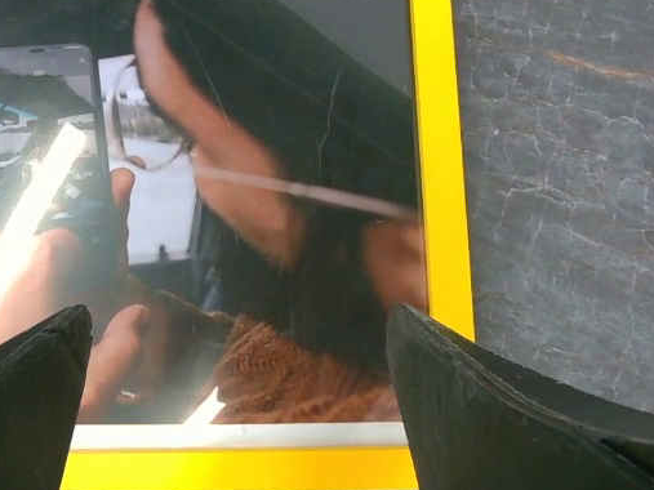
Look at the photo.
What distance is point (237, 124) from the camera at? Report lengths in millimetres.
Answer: 301
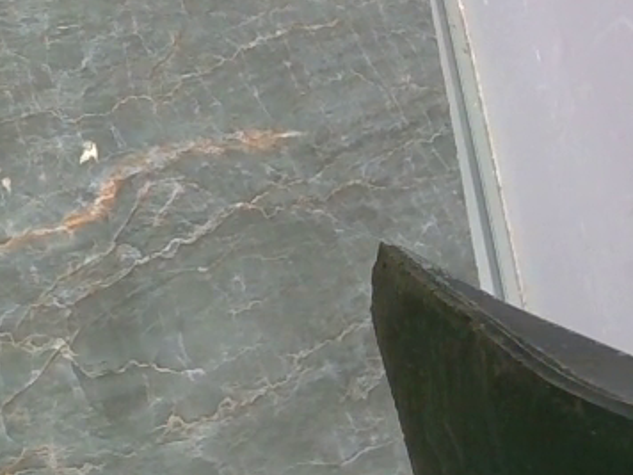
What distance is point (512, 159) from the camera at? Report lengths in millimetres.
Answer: 433
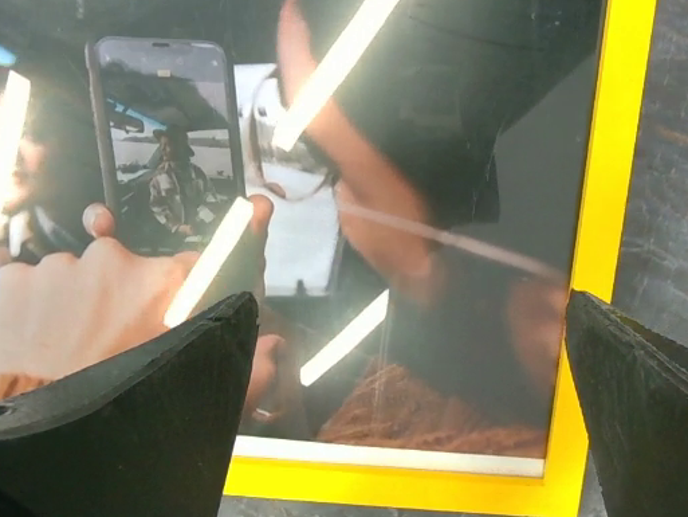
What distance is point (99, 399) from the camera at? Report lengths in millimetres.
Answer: 86
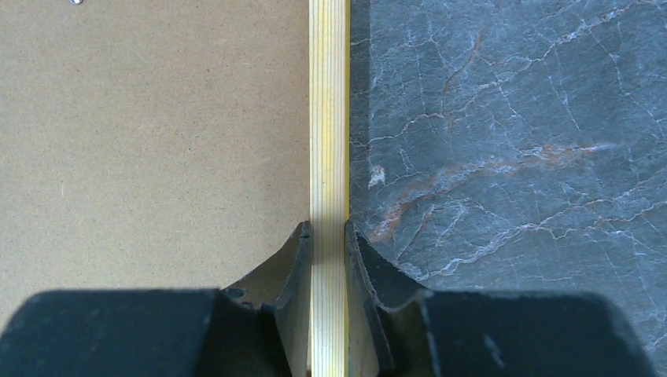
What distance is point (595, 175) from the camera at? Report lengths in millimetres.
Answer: 146
